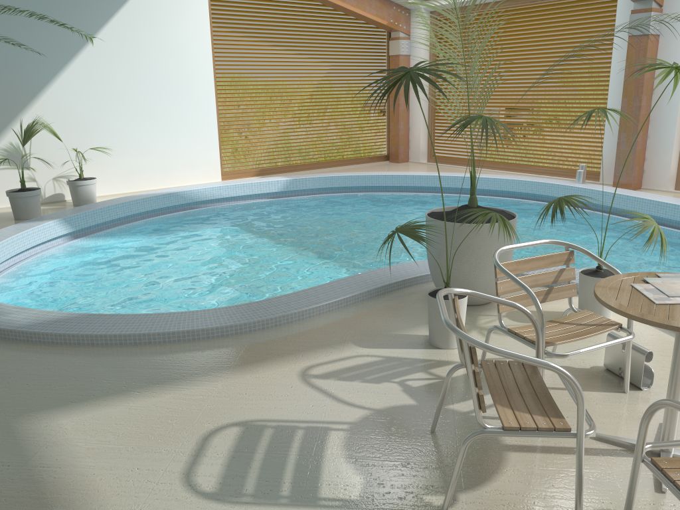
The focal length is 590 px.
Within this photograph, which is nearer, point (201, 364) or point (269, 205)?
point (201, 364)

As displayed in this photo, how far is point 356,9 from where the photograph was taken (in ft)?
36.3

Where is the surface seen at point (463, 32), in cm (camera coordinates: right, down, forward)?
(243, -436, 1155)

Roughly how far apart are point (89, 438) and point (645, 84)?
8504 millimetres

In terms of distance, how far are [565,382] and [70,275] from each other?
525cm

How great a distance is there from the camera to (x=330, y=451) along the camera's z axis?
2.62 metres

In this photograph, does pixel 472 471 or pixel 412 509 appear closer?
pixel 412 509

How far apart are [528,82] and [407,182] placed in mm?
2873

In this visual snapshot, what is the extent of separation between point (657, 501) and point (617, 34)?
27.2 feet

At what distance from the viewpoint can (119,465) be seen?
255 centimetres

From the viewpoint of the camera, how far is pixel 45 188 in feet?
28.5

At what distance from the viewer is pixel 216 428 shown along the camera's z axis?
281 centimetres

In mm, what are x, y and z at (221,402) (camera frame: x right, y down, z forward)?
(-615, 763, 3054)

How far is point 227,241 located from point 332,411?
473cm

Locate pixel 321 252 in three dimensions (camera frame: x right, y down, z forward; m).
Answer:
(-0.22, -0.03, 6.80)

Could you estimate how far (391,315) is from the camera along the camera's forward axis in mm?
4177

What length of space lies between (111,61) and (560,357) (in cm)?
834

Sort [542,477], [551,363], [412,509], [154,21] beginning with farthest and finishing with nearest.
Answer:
[154,21] → [542,477] → [412,509] → [551,363]

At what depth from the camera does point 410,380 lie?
3243 millimetres

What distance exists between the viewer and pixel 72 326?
388cm

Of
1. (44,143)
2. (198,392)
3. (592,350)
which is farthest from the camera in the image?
(44,143)

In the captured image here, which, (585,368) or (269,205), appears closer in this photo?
(585,368)

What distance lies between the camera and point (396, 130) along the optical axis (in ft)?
40.7
